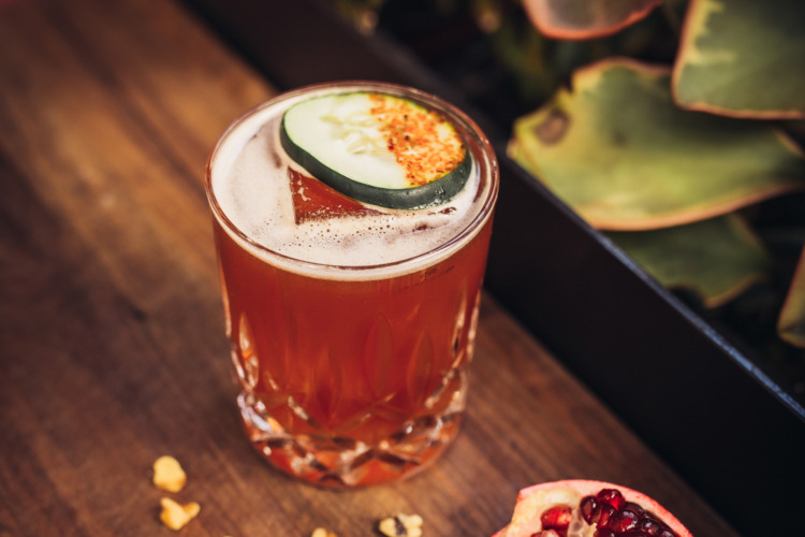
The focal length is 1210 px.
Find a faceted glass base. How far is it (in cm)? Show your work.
Location: (349, 450)
Edges: (254, 446), (454, 437)
Apparent span = sqrt((454 - 254)**2 + (446 - 437)**2) = 200 px
True span ~ 6.4 cm
Depth = focal length * true span / apparent span = 1210 * 6.4 / 200 = 38.7 cm
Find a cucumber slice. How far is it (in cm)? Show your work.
Location: (377, 149)
Edges: (282, 124), (469, 173)
Apparent span = sqrt((469 - 282)**2 + (173 - 124)**2) = 193 px
True span ~ 5.5 cm
Depth = focal length * true span / apparent span = 1210 * 5.5 / 193 = 34.5 cm
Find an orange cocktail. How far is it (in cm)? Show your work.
Location: (346, 302)
Edges: (310, 89), (375, 479)
Apparent span = sqrt((375 - 310)**2 + (479 - 89)**2) = 395 px
True span ~ 11.4 cm
Depth = focal length * true span / apparent span = 1210 * 11.4 / 395 = 34.9 cm
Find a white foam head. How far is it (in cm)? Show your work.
Location: (338, 237)
Edges: (207, 186), (486, 218)
Apparent span = sqrt((486 - 207)**2 + (218 - 186)**2) = 281 px
True span ~ 7.8 cm
Depth = focal length * true span / apparent span = 1210 * 7.8 / 281 = 33.6 cm
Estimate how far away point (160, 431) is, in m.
0.397
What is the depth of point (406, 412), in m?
0.375
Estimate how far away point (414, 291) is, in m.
0.335
